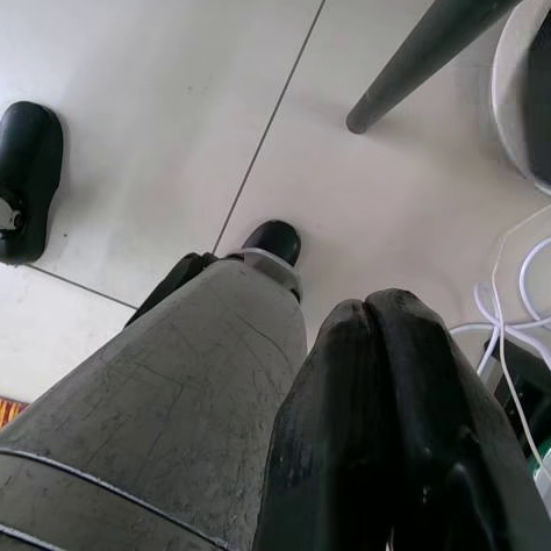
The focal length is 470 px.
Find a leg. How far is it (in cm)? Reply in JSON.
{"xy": [458, 16], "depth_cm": 21.0}
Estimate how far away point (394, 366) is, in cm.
6.9
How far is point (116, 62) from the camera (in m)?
0.576
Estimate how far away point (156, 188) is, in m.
0.607
